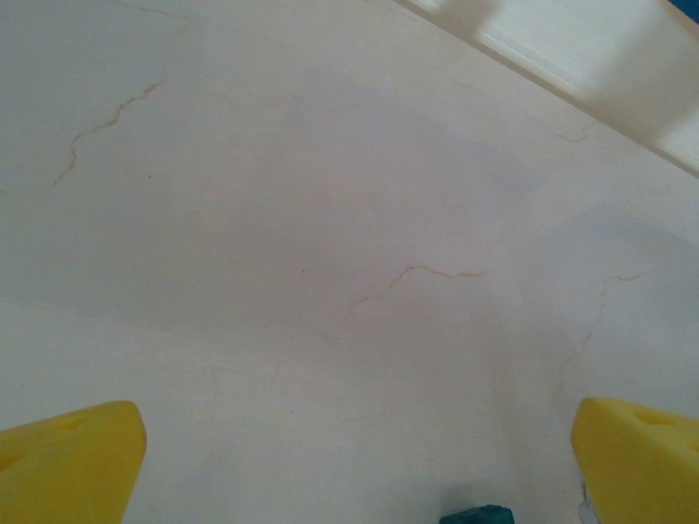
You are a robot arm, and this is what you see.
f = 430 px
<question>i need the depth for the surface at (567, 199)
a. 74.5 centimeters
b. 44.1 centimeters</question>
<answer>b</answer>
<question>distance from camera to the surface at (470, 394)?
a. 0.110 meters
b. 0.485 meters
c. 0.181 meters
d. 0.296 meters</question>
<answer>d</answer>
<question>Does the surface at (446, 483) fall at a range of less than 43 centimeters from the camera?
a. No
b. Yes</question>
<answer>b</answer>
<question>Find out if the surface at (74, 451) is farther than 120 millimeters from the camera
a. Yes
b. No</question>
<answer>b</answer>
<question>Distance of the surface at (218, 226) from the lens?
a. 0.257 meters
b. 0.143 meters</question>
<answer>a</answer>
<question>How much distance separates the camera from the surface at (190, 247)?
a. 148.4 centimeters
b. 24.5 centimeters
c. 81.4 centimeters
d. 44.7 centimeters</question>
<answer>b</answer>
